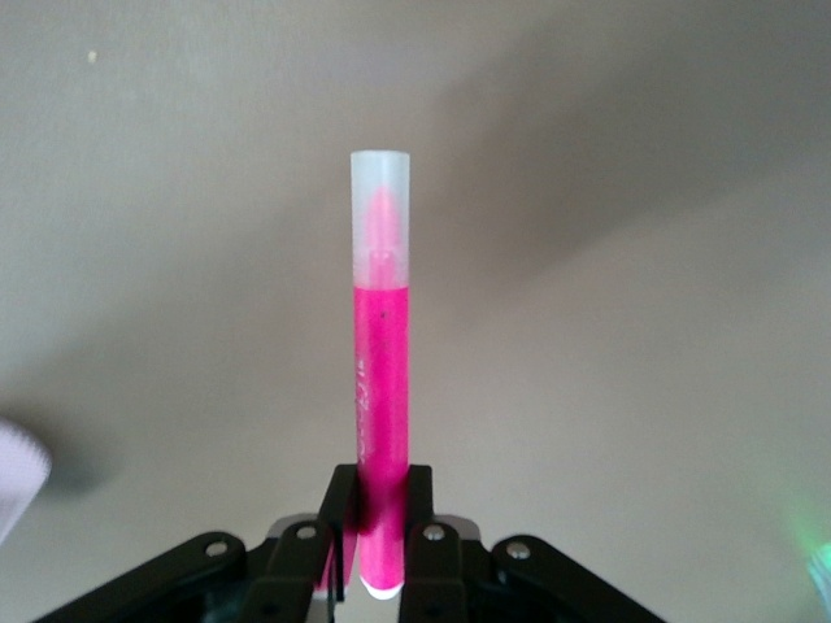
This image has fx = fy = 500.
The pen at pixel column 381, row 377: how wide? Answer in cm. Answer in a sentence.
The breadth of the pen at pixel column 381, row 377 is about 1.4 cm.
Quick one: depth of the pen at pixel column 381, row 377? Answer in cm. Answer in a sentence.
From the viewpoint of this photo, the pen at pixel column 381, row 377 is 13.2 cm away.
